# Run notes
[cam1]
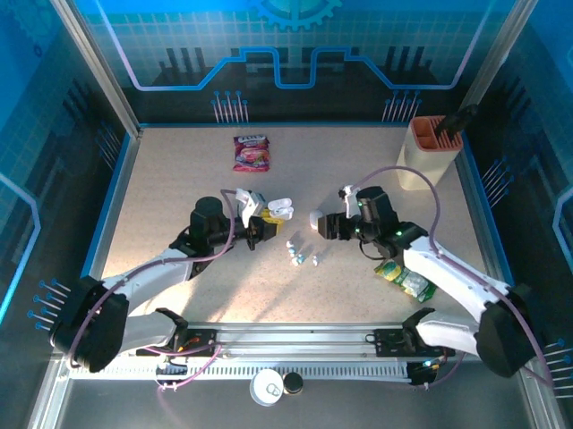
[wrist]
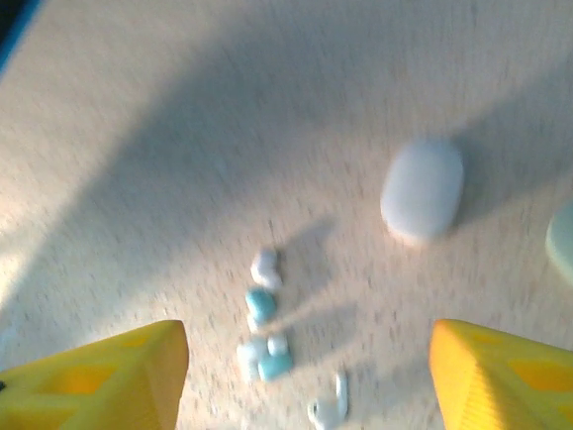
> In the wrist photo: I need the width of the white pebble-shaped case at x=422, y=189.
4.2 centimetres
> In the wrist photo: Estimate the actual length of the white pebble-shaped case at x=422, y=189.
6.1 centimetres
